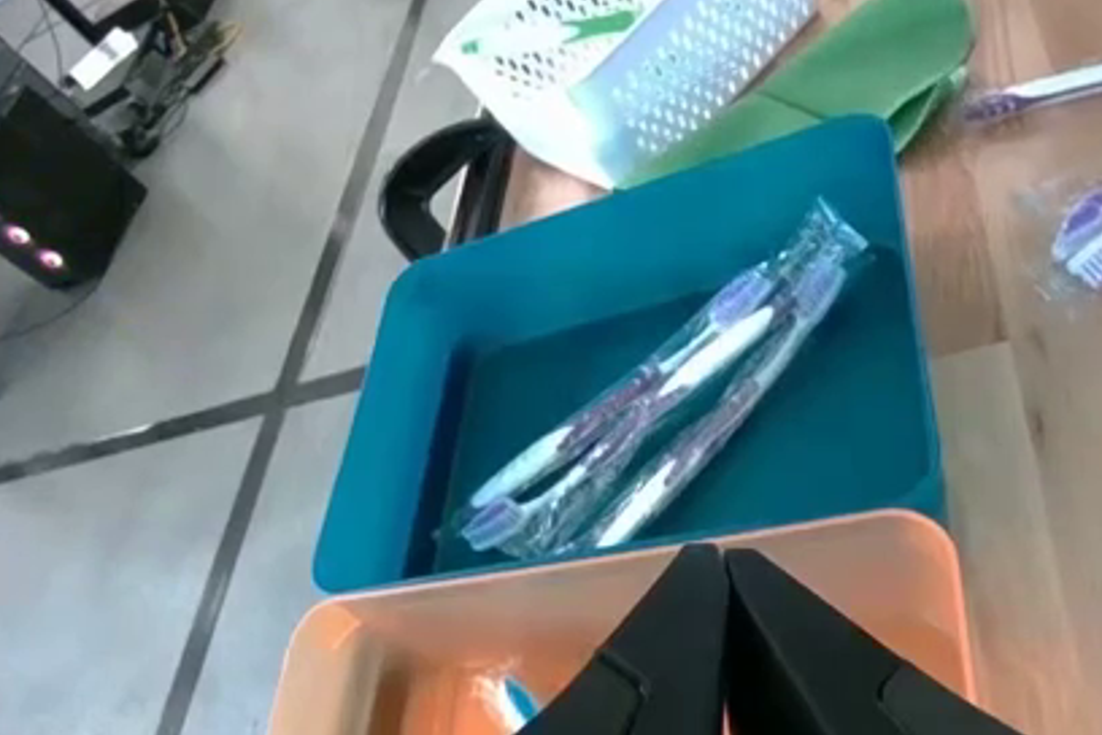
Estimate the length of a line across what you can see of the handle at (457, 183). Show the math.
Actual span ~ 9.1 cm
Edges: (378, 213), (510, 164)
Apparent span = sqrt((510 - 378)**2 + (213 - 164)**2) = 141 px
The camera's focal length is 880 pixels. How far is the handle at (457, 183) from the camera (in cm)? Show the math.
Distance = focal length * actual span / apparent span = 880 * 9.1 / 141 = 56.8 cm
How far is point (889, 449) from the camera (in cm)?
34.8
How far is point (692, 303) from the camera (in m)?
0.436
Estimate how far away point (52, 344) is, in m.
3.167
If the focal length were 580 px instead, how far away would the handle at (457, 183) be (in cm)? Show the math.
Distance = focal length * actual span / apparent span = 580 * 9.1 / 141 = 37.4 cm
